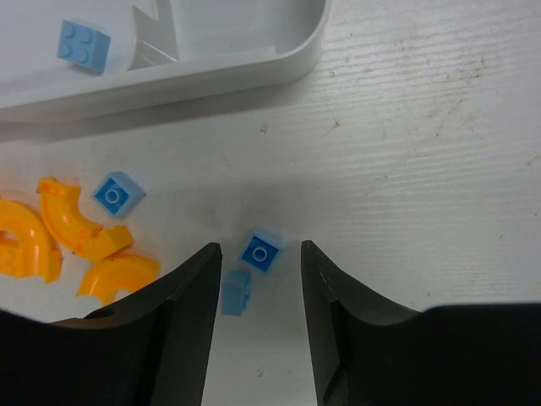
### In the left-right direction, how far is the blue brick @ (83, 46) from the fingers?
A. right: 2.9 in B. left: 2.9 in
B. left: 2.9 in

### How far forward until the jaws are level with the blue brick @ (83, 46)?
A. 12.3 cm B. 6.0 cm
B. 6.0 cm

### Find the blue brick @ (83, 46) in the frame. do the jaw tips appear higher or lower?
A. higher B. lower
B. lower

